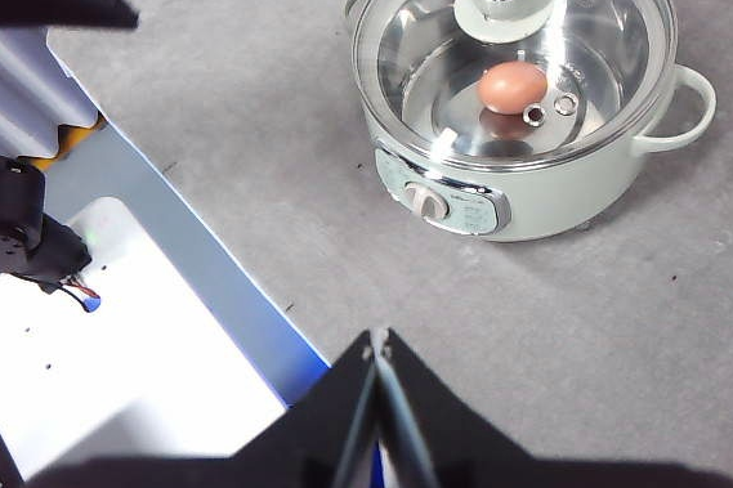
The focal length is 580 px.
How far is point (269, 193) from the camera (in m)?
0.581
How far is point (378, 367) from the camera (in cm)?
11.0
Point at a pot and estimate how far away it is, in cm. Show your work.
Location: (523, 183)
Endpoints: (374, 147), (672, 4)
Size in pixels = √((672 − 374)² + (147 − 4)²) = 331 px
Physical size ≈ 23.8 cm
Depth = focal length × physical size ÷ size in pixels = 580 × 23.8 ÷ 331 = 41.7 cm
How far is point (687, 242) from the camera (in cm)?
48.6
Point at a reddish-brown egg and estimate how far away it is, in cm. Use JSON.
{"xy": [513, 88], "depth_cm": 47.7}
